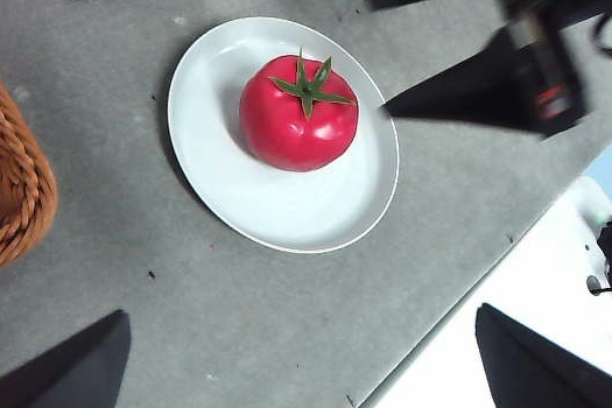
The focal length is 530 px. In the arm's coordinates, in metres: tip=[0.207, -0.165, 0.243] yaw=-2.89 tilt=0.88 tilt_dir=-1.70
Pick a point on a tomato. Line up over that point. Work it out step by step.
Tomato: at (297, 106)
Where the gripper would land: (152, 396)
Error right in the image ≈ 0.062 m
Error up in the image ≈ 0.174 m
Image right, in the arm's axes = (cos(yaw), sin(yaw)) = (cos(-2.89), sin(-2.89)) = (-0.969, -0.249)
Image up, in the arm's axes = (-sin(yaw), cos(yaw)) = (0.249, -0.969)
Move = error right × image right + error up × image up = 0.062 × (-0.969, -0.249) + 0.174 × (0.249, -0.969) = (-0.017, -0.184) m
Target = tip + move = (0.207, -0.165) + (-0.017, -0.184) = (0.190, -0.349) m
Length of the move = √((-0.017)² + (-0.184)²) = 0.185 m
Lined up before the move (within 0.02 m)? 0.185 ≥ 0.02, so no
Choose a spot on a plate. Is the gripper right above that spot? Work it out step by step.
Plate: at (315, 211)
Where the gripper would land: (152, 396)
Error right in the image ≈ 0.103 m
Error up in the image ≈ 0.131 m
Image right, in the arm's axes = (cos(yaw), sin(yaw)) = (cos(-2.89), sin(-2.89)) = (-0.969, -0.249)
Image up, in the arm's axes = (-sin(yaw), cos(yaw)) = (0.249, -0.969)
Move = error right × image right + error up × image up = 0.103 × (-0.969, -0.249) + 0.131 × (0.249, -0.969) = (-0.067, -0.153) m
Target = tip + move = (0.207, -0.165) + (-0.067, -0.153) = (0.140, -0.318) m
Length of the move = √((-0.067)² + (-0.153)²) = 0.167 m
Lined up (within 0.02 m)? 0.167 ≥ 0.02, so no
